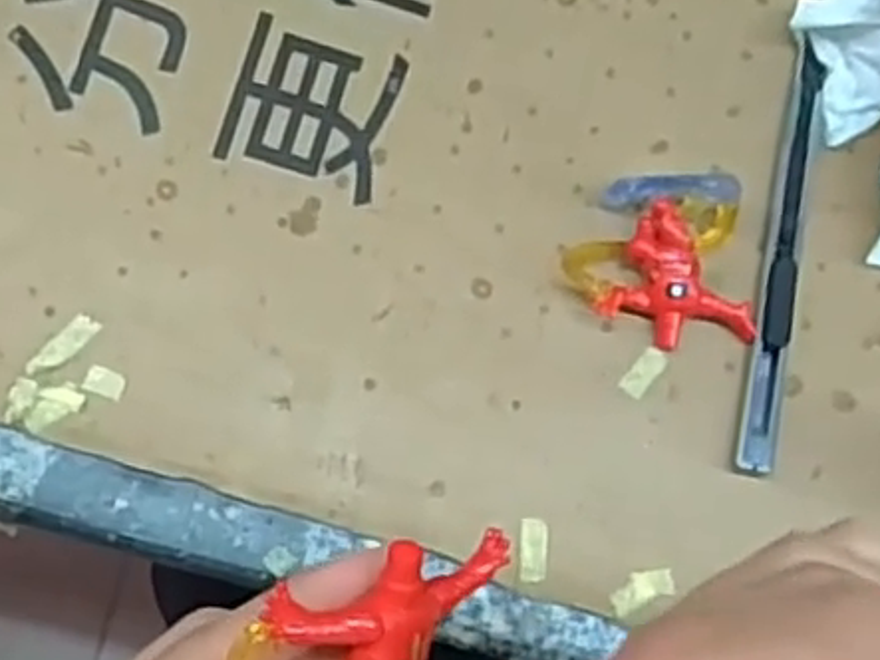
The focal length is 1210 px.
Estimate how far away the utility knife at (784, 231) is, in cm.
37.2
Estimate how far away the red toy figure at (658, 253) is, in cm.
36.1
